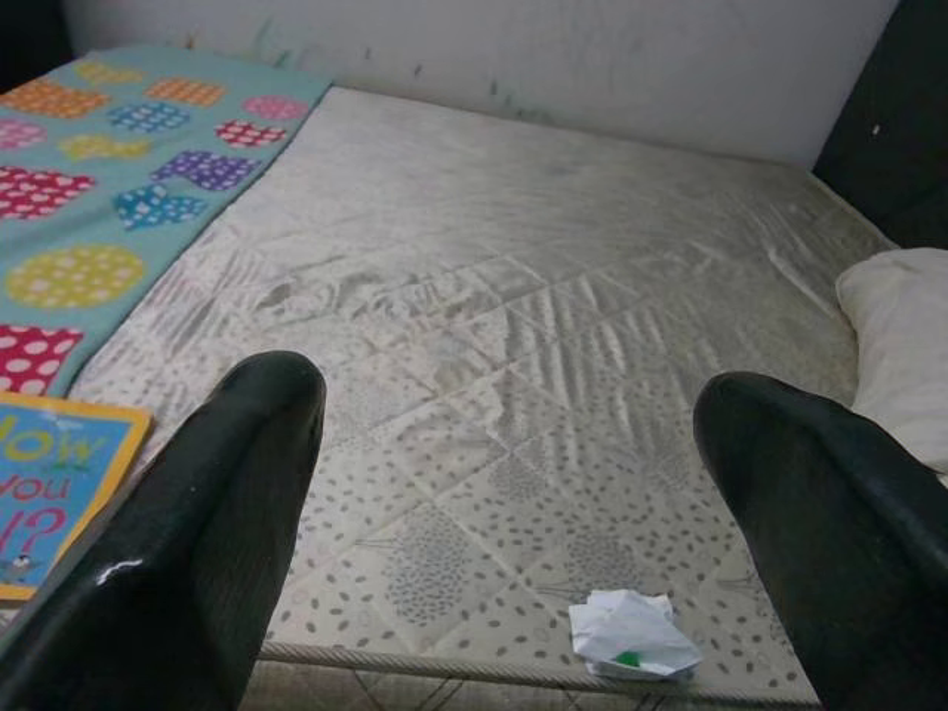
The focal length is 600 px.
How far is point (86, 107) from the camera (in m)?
1.096
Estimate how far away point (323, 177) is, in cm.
105.9
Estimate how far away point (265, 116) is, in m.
1.230
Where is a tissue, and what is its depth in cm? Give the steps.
Position in the image: (636, 633)
Edge pixels: (571, 632), (685, 636)
Size in the image = √((685 - 571)² + (636 - 632)²) = 114 px
Real size ≈ 8.2 cm
Distance from the camera = focal length × real size / size in the image = 600 × 8.2 / 114 = 43.2 cm
